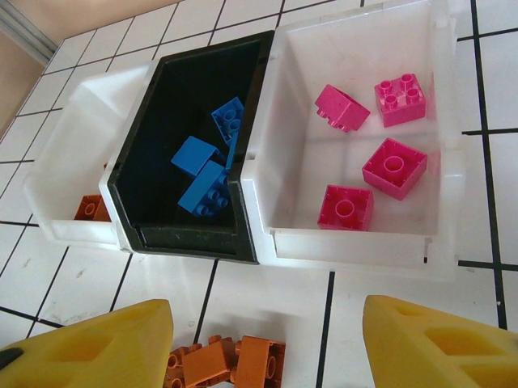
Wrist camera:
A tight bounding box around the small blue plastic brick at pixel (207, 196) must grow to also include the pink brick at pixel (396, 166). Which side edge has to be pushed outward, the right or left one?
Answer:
right
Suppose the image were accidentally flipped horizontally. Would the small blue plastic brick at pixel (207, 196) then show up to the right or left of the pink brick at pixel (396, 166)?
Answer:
right
